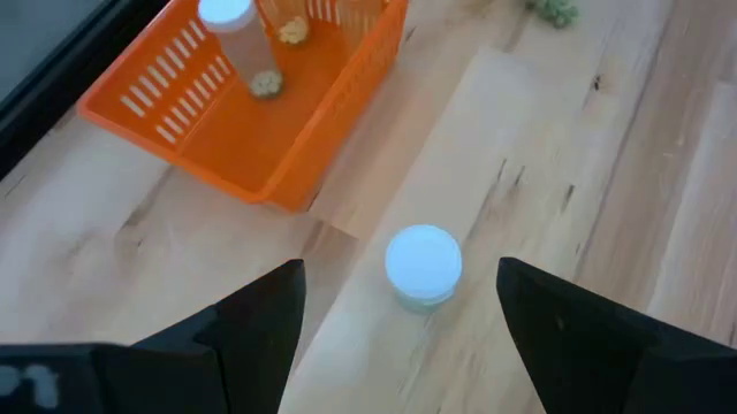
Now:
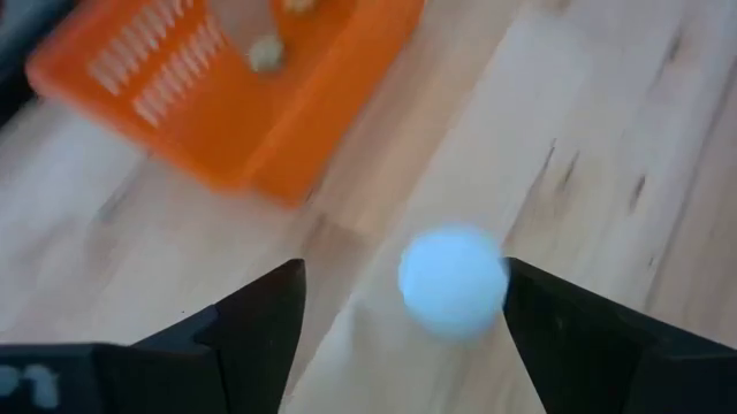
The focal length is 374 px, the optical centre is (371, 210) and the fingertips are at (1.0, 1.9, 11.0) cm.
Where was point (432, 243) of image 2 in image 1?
[409, 241]
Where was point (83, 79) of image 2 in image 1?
[116, 109]
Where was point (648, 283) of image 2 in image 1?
[575, 265]
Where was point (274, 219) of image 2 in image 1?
[279, 223]
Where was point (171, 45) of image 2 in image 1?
[188, 78]
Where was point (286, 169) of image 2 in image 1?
[294, 184]
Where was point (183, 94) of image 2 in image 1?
[196, 117]
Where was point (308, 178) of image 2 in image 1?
[308, 190]
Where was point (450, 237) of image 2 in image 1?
[424, 237]
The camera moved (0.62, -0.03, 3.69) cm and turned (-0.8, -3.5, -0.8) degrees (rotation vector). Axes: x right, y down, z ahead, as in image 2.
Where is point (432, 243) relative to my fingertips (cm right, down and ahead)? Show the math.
In image 1: (409, 241)
Lens distortion: small
Without the rotation = (409, 241) rotated by (0.8, 3.5, 0.8) degrees = (432, 237)
Shift in y = 237 − 243 = -6 px, too small to triangulate
Depth ≈ 9.1 cm
Right of the camera = (x − centre x) × depth ÷ focal length = (432 − 371) × 9.1 ÷ 374 = 1.5 cm
Down from the camera = (y − centre y) × depth ÷ focal length = (243 − 210) × 9.1 ÷ 374 = 0.8 cm
From the fingertips = (right, down, depth) − fingertips = (1.5, 0.8, 9.1) − (1.0, 1.9, 11.0) = (0.5, -1.1, -1.9) cm
Between the fingers? maybe
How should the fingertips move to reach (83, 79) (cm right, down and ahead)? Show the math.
In image 1: (116, 109)
Lens distortion: small
Without the rotation = (116, 109) rotated by (0.8, 3.5, 0.8) degrees = (149, 104)
Shift in x = 149 − 83 = 66 px
Pixels from centre = 149 − 371 = -222 px
Depth = (focal length × move right − pixels from centre × move ahead) ÷ shift = (374 × 0.62 − (-222) × 3.69) ÷ 66 = (231.88 − (-819.18)) ÷ 66 = 1051.06 ÷ 66 = 15.9 cm
Right of the camera ≈ -12.4 cm
Down from the camera ≈ -5.7 cm
From the fingertips = (right, down, depth) − fingertips = (-12.4, -5.7, 15.9) − (1.0, 1.9, 11.0) = (-13.4, -7.6, 4.9) cm
Between the fingers? no
